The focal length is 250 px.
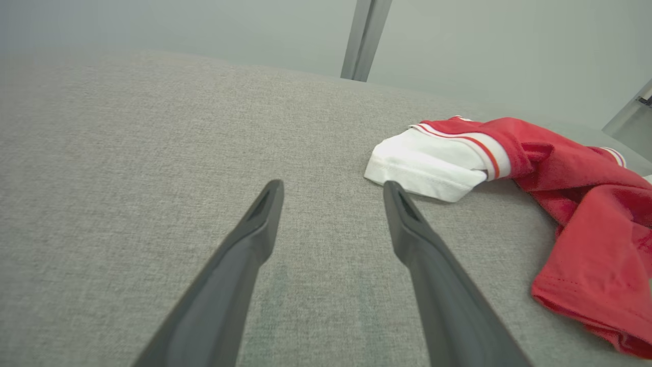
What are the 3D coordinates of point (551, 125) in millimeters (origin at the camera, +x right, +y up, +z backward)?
(367, 82, -394)

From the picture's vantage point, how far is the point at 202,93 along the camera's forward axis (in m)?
0.250

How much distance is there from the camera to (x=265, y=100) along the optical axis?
0.865ft

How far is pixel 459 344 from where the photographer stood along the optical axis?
0.055 m

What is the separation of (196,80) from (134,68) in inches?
2.94

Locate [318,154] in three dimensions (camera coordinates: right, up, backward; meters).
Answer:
(-0.008, 0.018, -0.214)

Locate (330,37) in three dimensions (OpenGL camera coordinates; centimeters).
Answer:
(0.8, 32.7, -58.7)

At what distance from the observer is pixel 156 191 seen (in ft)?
0.519

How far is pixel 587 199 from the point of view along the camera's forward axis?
0.178 meters

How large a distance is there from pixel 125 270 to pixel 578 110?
1.188m

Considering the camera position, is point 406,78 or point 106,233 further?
point 406,78

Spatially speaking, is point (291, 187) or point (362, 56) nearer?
point (291, 187)

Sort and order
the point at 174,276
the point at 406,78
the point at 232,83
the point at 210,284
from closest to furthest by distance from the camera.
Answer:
the point at 210,284, the point at 174,276, the point at 232,83, the point at 406,78

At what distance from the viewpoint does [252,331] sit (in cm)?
11.8

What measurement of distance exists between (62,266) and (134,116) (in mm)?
132

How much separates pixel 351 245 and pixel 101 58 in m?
0.355

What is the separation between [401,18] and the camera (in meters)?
0.574

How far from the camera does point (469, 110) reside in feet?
1.164

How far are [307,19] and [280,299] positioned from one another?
0.597 m

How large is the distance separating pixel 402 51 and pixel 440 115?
0.395 m

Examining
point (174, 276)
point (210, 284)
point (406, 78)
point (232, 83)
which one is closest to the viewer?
point (210, 284)

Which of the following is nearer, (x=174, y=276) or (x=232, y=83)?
(x=174, y=276)

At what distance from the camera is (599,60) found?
2.200 ft
